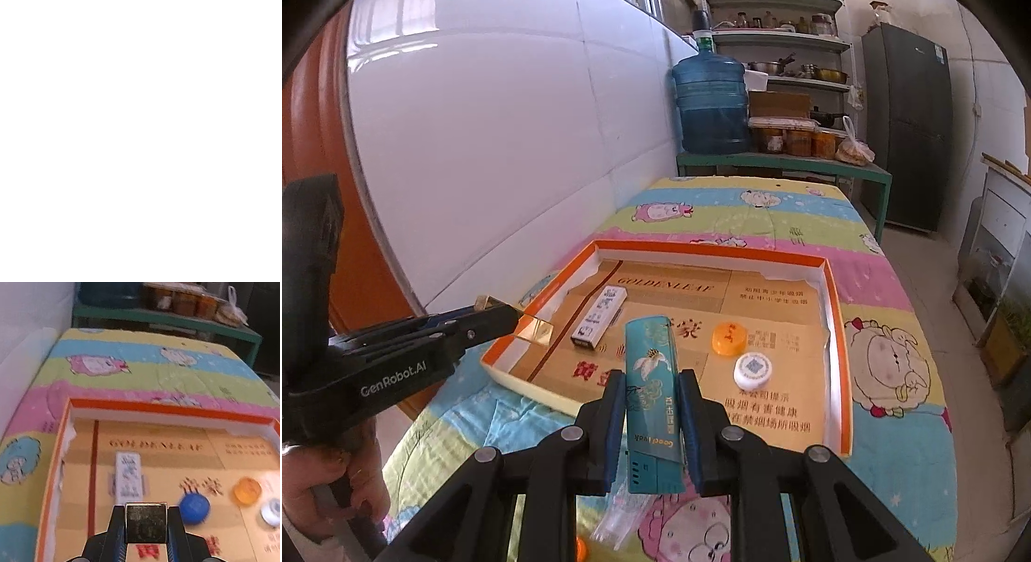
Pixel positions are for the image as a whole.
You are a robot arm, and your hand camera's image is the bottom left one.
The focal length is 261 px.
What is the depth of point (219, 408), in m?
0.422
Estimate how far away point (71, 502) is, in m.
0.231
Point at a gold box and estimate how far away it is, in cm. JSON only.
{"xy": [146, 522], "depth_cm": 11.5}
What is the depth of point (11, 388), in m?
0.316
